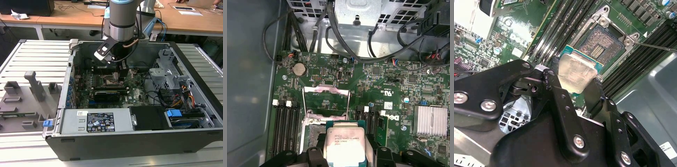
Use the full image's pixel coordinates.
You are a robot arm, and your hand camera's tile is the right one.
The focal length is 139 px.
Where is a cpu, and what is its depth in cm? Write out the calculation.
Pixel: (577, 69)
Edge pixels: (558, 62), (590, 81)
Apparent size = √((590 − 558)² + (81 − 62)²) = 37 px
Actual size ≈ 4.0 cm
Depth = focal length × actual size / apparent size = 139 × 4.0 / 37 = 15.0 cm
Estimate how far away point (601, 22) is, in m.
0.172
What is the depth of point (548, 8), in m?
0.169
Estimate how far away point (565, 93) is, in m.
0.091
